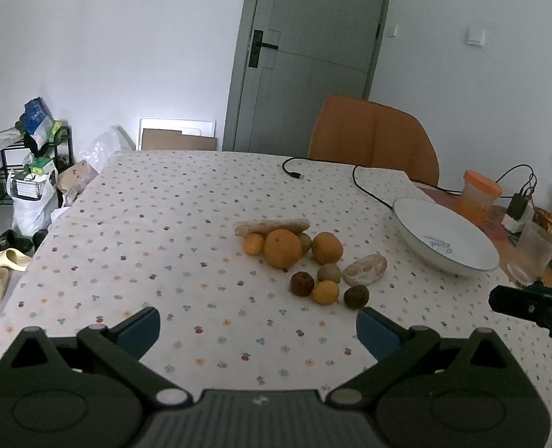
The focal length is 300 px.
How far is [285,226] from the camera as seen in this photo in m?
0.34

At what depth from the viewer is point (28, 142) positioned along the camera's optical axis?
126.3cm

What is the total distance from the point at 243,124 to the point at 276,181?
4.360 feet

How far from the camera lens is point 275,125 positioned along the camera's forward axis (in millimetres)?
1777

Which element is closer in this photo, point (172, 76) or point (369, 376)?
point (369, 376)

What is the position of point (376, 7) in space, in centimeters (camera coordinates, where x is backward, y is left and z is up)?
(-146.1, -65.7, 139.2)

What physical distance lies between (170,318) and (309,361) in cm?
12.4

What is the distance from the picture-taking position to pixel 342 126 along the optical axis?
837 mm

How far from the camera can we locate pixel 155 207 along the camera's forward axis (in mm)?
384

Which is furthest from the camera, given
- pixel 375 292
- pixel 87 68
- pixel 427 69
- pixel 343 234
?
pixel 87 68

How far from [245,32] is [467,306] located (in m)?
1.68

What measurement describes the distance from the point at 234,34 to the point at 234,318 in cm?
168.8

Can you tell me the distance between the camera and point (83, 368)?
74 millimetres

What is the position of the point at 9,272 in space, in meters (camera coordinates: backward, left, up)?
(-1.019, 1.311, -0.218)

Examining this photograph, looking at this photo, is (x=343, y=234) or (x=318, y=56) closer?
(x=343, y=234)

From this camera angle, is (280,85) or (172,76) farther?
(280,85)

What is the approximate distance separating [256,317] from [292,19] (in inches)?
68.69

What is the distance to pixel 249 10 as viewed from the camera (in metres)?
1.36

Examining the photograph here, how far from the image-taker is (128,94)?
1.48m

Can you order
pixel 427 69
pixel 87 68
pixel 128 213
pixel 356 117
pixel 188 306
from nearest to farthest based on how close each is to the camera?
pixel 188 306 < pixel 128 213 < pixel 356 117 < pixel 427 69 < pixel 87 68

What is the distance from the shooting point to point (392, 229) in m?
0.46

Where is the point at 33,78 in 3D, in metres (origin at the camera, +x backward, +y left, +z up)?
(-1.220, 1.476, 0.942)

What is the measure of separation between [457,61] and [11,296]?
1584 millimetres
